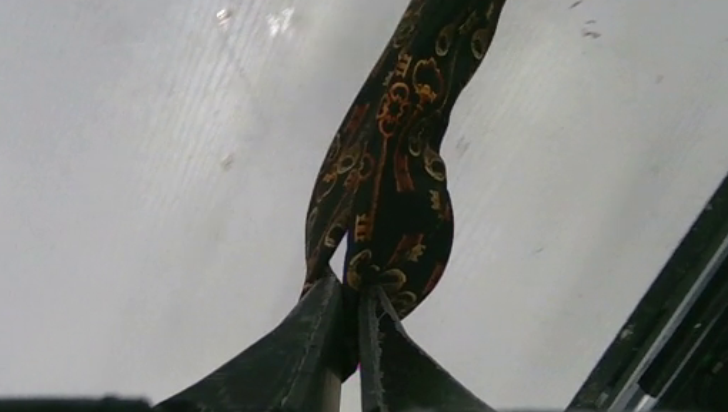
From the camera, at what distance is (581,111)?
0.32m

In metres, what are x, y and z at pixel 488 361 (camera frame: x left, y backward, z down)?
(-0.073, -0.359, 0.091)

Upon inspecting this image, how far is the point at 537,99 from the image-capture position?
0.31 m

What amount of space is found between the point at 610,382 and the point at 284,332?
32.2 cm

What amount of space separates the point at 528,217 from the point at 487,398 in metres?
0.12

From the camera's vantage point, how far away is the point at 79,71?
30.0cm

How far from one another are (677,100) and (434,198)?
22.9 centimetres

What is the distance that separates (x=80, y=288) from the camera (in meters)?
0.33

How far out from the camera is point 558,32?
304mm

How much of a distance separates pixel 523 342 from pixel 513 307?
2.5cm

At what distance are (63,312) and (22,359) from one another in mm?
40

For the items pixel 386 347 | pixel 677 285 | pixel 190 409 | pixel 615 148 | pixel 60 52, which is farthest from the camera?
pixel 677 285

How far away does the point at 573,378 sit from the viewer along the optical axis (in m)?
0.36

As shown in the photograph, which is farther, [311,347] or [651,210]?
[651,210]

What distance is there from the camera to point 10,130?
307 millimetres

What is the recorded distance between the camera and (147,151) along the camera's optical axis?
0.31 metres

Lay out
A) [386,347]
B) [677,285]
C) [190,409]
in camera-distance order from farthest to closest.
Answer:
1. [677,285]
2. [386,347]
3. [190,409]

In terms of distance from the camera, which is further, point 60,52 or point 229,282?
point 229,282

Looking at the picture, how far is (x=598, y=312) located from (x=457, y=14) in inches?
10.11

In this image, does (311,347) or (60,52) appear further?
(60,52)

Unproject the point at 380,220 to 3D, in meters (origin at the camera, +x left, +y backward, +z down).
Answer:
(-0.004, -0.143, 0.003)

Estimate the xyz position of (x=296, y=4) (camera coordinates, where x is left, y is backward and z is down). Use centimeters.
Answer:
(3.2, -29.5, -9.5)

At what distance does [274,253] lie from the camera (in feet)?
1.09
